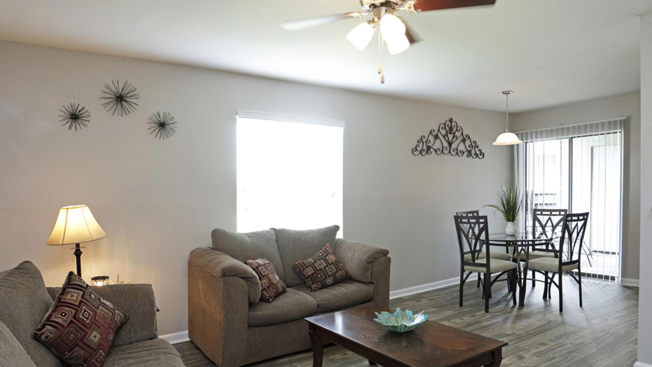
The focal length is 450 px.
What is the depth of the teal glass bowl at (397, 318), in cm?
288.5
